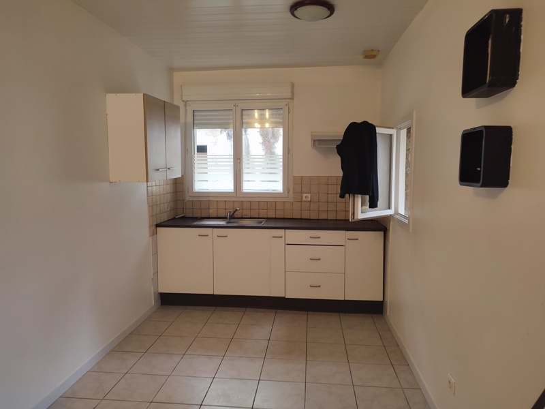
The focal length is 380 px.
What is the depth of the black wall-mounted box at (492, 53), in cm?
153.5
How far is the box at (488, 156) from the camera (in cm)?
154.7
